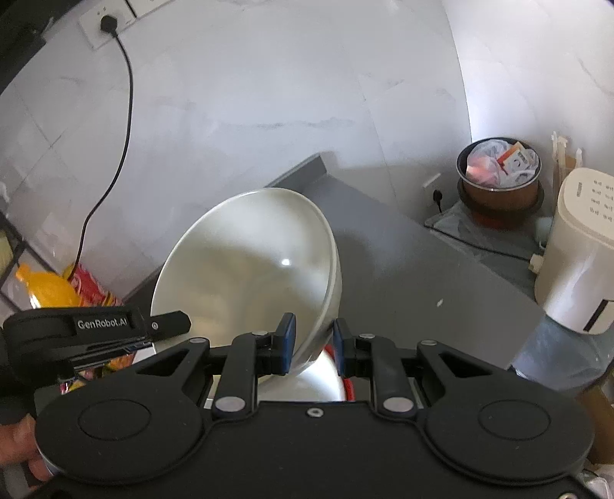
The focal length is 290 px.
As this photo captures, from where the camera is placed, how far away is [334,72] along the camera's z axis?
50.6cm

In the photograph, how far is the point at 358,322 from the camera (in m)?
0.338

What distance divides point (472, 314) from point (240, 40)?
0.562 metres

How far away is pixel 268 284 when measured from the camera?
0.694 feet

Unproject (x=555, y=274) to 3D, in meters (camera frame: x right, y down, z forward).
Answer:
(0.427, 0.035, 0.369)

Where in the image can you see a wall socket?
[94, 30]

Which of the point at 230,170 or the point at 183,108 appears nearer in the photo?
the point at 183,108

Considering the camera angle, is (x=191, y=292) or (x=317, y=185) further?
(x=317, y=185)

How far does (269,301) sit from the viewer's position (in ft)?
0.676

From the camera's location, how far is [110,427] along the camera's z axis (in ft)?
0.127

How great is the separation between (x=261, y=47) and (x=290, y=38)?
0.205 ft

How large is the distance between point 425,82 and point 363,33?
237mm

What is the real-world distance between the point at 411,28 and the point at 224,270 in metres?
0.727

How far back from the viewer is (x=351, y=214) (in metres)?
0.477

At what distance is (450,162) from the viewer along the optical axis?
81.6 cm

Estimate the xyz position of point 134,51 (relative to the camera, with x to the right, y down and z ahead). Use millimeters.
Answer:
(-305, -342, 310)

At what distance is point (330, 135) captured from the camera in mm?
580

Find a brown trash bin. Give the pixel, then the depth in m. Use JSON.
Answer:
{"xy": [499, 192], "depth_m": 0.537}

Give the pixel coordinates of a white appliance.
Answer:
(580,250)

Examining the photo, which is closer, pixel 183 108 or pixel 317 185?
pixel 183 108
